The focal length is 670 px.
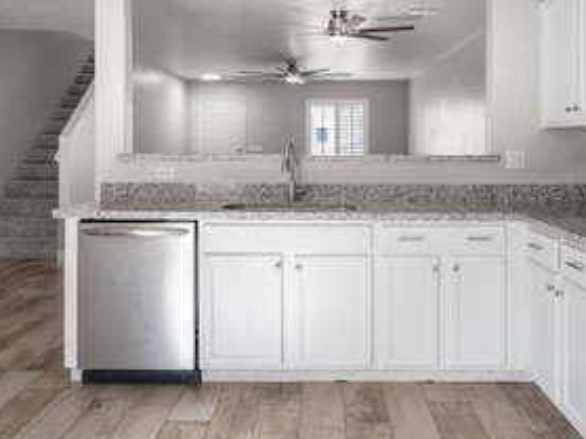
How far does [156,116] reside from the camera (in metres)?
10.6

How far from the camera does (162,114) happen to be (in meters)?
11.0

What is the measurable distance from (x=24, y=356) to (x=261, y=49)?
5773 millimetres

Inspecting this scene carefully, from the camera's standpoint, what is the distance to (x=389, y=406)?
3217mm

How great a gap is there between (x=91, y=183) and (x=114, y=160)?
3324 millimetres

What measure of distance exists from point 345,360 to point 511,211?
119 cm

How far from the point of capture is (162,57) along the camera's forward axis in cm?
935

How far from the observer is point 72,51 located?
9.07 metres

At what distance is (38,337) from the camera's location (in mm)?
4417

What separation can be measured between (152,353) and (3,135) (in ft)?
16.6

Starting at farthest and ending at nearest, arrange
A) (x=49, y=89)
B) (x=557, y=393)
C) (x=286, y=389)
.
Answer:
(x=49, y=89) > (x=286, y=389) > (x=557, y=393)

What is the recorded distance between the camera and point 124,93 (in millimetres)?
3974

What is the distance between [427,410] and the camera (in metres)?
3.16

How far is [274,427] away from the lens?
3.01m

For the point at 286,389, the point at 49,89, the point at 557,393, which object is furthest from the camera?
the point at 49,89

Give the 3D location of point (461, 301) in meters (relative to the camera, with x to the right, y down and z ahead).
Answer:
(0.85, 0.40, 3.40)

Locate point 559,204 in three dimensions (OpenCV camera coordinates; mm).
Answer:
(1541, -90, 3787)

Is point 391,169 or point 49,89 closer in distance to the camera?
point 391,169

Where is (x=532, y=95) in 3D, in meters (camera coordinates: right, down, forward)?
(1.40, -0.72, 3.77)

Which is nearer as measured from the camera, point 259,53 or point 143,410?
point 143,410

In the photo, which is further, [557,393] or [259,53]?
[259,53]

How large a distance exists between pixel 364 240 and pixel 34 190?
5.37 meters

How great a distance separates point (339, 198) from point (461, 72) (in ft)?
18.3
